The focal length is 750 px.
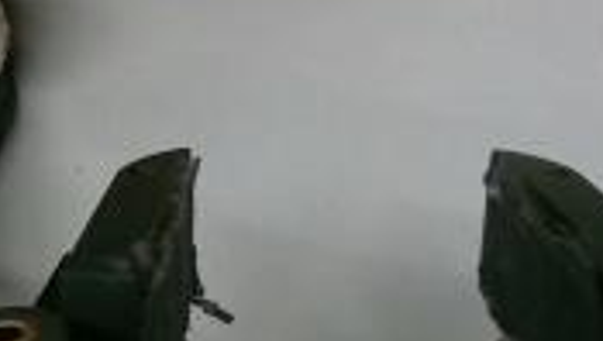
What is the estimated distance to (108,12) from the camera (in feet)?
0.666

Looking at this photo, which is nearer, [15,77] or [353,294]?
[353,294]

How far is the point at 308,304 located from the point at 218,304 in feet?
0.057

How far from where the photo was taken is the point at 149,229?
0.080 m

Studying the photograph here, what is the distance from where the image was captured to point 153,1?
0.203 metres

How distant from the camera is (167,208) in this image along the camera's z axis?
8.6 centimetres

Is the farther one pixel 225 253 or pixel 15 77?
pixel 15 77

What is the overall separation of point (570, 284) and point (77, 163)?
125 millimetres

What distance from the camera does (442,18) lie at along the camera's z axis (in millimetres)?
182

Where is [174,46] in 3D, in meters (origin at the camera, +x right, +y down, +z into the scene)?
(-0.033, -0.032, 0.191)

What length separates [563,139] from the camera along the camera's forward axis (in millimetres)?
156

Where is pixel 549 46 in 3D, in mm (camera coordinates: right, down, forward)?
(56, -28, 172)

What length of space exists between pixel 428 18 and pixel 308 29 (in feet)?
0.097

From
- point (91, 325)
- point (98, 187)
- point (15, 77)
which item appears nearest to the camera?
point (91, 325)

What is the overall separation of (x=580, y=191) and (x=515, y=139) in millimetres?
75

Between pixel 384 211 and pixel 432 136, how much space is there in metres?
0.022

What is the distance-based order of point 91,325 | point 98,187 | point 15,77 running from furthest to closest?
point 15,77, point 98,187, point 91,325

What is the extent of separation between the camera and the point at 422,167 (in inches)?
6.19

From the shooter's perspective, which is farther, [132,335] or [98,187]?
[98,187]

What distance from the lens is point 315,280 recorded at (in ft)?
0.476

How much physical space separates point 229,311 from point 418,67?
72 mm

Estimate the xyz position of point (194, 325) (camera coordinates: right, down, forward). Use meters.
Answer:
(-0.021, 0.030, 0.143)

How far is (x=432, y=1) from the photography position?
186mm
